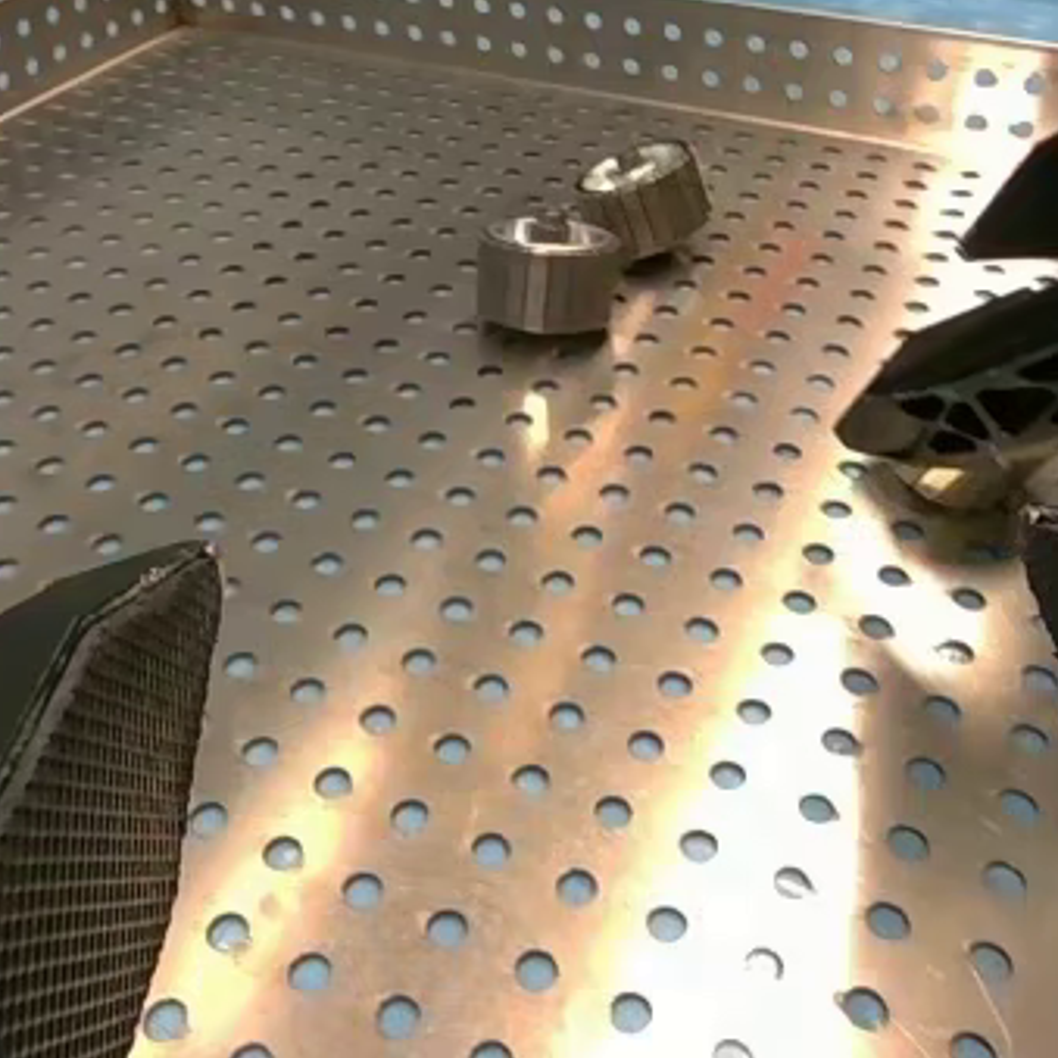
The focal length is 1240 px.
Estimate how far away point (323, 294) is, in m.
0.319
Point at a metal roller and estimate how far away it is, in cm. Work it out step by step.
Position in the image: (547, 266)
Endpoints: (479, 271), (619, 271)
Size in pixels = 619 - 479 = 140 px
Actual size ≈ 3.4 cm
Depth = focal length · actual size / size in pixels = 1240 · 3.4 / 140 = 30.1 cm
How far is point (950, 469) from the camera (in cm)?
24.7
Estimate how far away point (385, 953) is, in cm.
17.5
